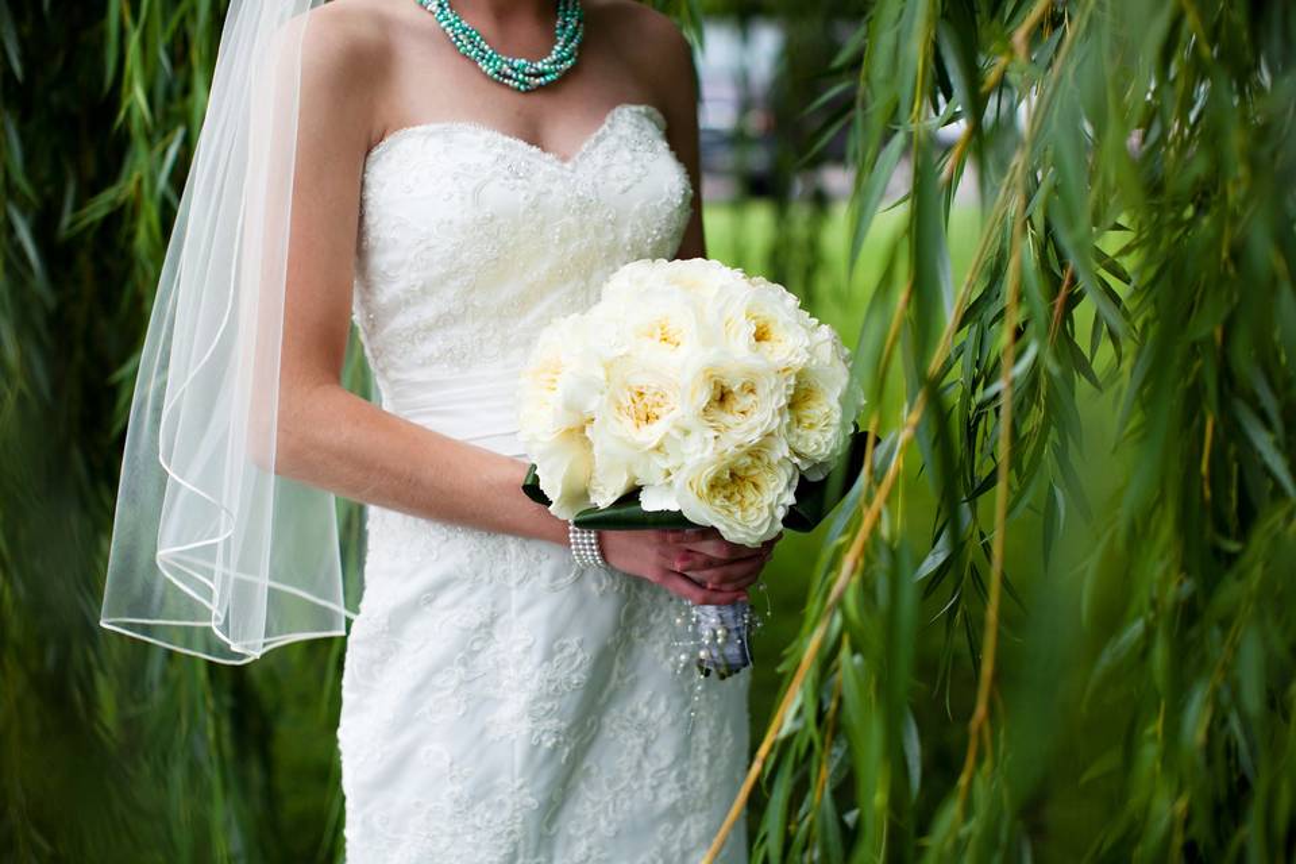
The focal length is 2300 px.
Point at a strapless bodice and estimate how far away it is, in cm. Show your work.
Position in the image: (497, 255)
Endpoints: (370, 363), (662, 115)
Size in the image = √((662 − 370)² + (363 − 115)²) = 383 px
Actual size ≈ 35.0 cm
Distance from the camera = focal length × actual size ÷ size in the image = 2300 × 35.0 ÷ 383 = 210.2 cm
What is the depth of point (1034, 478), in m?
1.713
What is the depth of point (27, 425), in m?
2.673
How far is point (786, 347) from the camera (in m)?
1.824
